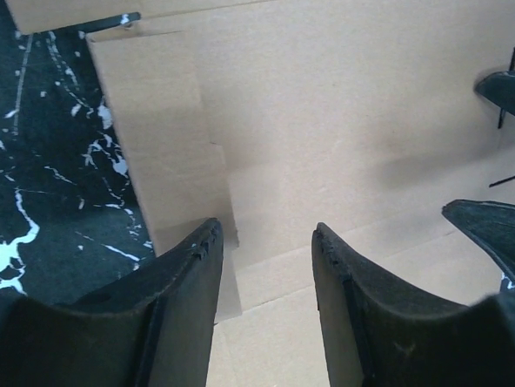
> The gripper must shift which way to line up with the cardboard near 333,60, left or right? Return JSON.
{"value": "right"}
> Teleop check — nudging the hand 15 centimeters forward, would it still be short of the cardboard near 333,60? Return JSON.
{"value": false}
